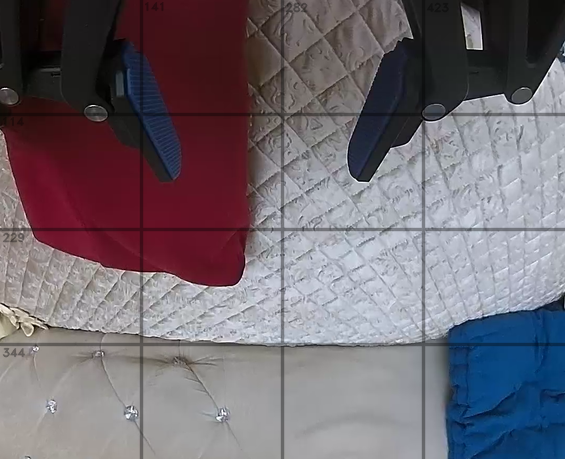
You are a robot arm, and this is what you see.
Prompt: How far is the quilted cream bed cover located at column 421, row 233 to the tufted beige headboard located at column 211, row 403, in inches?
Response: About 16.3 inches.

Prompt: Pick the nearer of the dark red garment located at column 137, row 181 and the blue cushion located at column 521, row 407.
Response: The dark red garment.

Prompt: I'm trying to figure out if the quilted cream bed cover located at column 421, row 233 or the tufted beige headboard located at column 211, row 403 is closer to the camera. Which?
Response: The quilted cream bed cover.

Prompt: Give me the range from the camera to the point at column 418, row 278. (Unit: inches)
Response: About 16.3 inches.

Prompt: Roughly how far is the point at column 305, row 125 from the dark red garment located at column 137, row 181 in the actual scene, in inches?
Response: About 5.3 inches.

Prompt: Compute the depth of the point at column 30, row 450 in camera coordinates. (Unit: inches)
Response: About 13.8 inches.

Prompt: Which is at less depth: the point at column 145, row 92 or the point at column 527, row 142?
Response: The point at column 145, row 92.

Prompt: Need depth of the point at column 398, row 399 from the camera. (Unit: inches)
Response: About 21.1 inches.

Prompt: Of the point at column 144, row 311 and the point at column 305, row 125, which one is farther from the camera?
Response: The point at column 144, row 311.

